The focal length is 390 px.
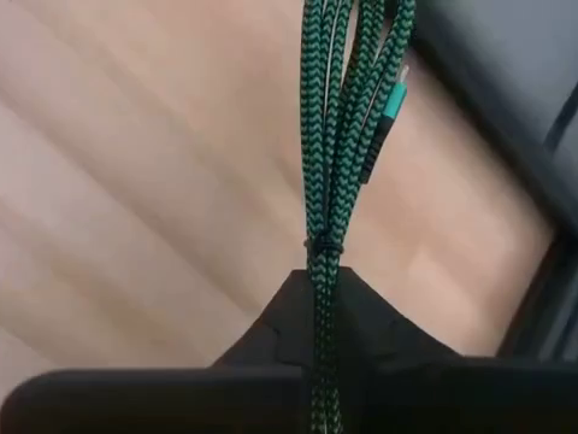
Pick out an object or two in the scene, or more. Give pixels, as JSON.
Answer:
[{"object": "green cable", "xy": [344, 133]}]

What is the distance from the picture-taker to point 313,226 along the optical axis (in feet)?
0.33

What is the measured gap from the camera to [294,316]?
76 millimetres

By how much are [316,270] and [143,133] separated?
0.279 feet

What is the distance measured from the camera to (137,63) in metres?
0.14

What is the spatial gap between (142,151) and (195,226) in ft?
0.11

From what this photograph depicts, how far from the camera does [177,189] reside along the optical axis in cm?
14.4

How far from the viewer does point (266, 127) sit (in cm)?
16.1

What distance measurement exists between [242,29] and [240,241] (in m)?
0.09

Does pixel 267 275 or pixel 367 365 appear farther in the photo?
pixel 267 275

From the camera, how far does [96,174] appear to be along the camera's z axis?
0.13 metres

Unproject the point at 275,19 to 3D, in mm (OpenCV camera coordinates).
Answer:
(-6, -83, 165)

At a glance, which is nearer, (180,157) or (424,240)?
(180,157)

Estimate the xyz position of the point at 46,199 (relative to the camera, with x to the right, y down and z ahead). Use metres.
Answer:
(-0.080, -0.006, 0.126)

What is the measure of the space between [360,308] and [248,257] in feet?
0.26

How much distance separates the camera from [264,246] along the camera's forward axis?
15.7 centimetres

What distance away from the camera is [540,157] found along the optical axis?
20.4 cm

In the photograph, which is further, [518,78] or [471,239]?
[518,78]
